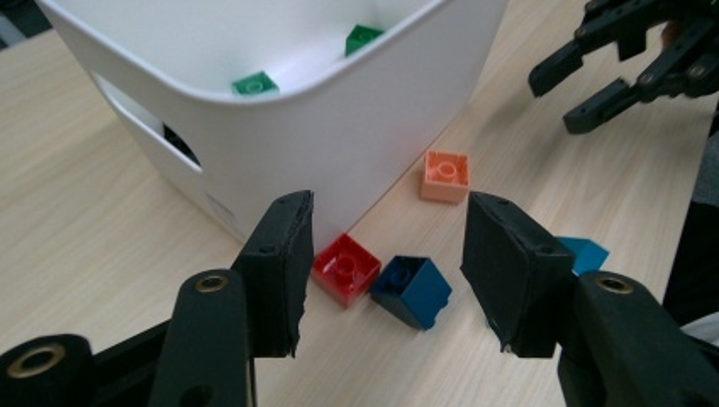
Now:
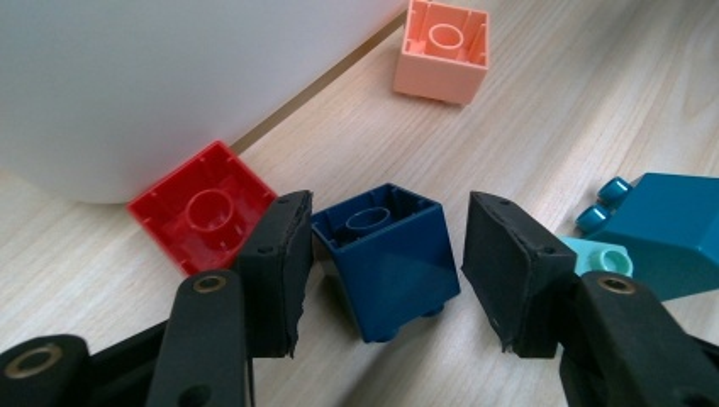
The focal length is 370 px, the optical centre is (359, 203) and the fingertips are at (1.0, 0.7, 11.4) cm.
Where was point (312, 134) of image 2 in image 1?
[381, 222]
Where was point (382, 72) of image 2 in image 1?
[413, 185]
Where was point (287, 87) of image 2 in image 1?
[371, 201]
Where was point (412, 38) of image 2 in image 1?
[430, 171]
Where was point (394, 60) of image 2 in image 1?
[419, 178]
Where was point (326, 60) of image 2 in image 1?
[387, 185]
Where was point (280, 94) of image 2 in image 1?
[367, 205]
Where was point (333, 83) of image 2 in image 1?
[387, 194]
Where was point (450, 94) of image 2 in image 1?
[451, 197]
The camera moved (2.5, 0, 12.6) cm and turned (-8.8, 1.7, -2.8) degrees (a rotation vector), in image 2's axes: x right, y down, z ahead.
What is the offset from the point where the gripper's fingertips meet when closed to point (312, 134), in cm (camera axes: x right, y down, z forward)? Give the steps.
In image 1: (381, 222)
Lens distortion: small
Without the rotation = (381, 222) rotated by (8.8, -1.7, 2.8) degrees = (370, 166)
Disparity in x = 370 - 312 = 58 px
Pixels from centre = 370 - 359 = 11 px
Depth = (focal length · move right - pixels from centre · move ahead) / disparity = (370 · 2.5 - 11 · 12.6) / 58 = (925 - 138.6) / 58 = 786.4 / 58 = 13.6 cm
Right of the camera = (x - centre x) · depth / focal length = (312 - 359) · 13.6 / 370 = -1.7 cm
Down from the camera = (y - centre y) · depth / focal length = (134 - 203) · 13.6 / 370 = -2.5 cm
From the fingertips = (right, down, depth) - fingertips = (-1.7, -2.5, 13.6) - (1.0, 0.7, 11.4) = (-2.7, -3.2, 2.2) cm
Between the fingers? no
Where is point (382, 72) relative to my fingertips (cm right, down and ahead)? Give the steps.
In image 1: (413, 185)
Lens distortion: small
Without the rotation = (413, 185) rotated by (8.8, -1.7, 2.8) degrees = (405, 130)
Disparity in y = 130 - 72 = 58 px
Pixels from centre = 130 - 203 = -73 px
Depth = (focal length · move down - pixels from centre · move ahead) / disparity = (370 · 0 - (-73) · 12.6) / 58 = (0 - (-919.8)) / 58 = 919.8 / 58 = 15.9 cm
Right of the camera = (x - centre x) · depth / focal length = (382 - 359) · 15.9 / 370 = 1.0 cm
Down from the camera = (y - centre y) · depth / focal length = (72 - 203) · 15.9 / 370 = -5.6 cm
From the fingertips = (right, down, depth) - fingertips = (1.0, -5.6, 15.9) - (1.0, 0.7, 11.4) = (0.0, -6.3, 4.5) cm
Between the fingers? no
